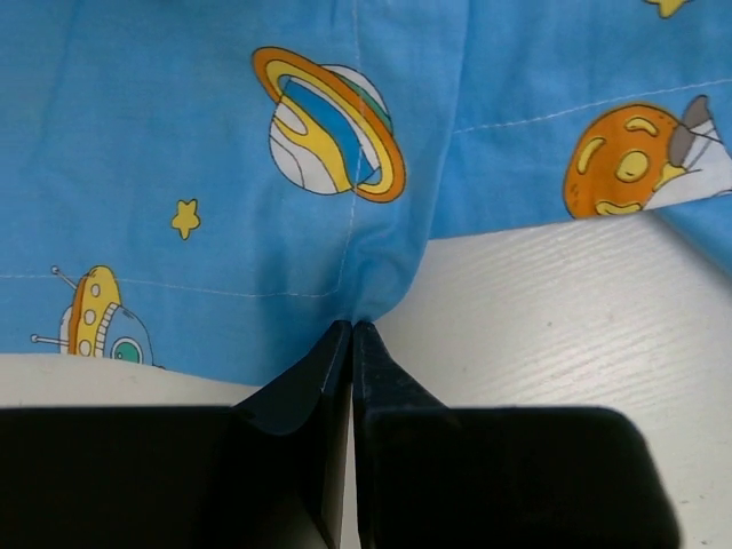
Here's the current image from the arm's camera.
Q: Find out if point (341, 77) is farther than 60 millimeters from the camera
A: yes
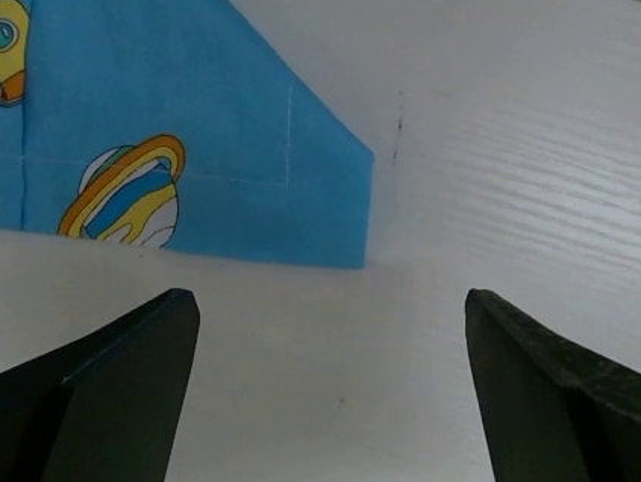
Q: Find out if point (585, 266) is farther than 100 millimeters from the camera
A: yes
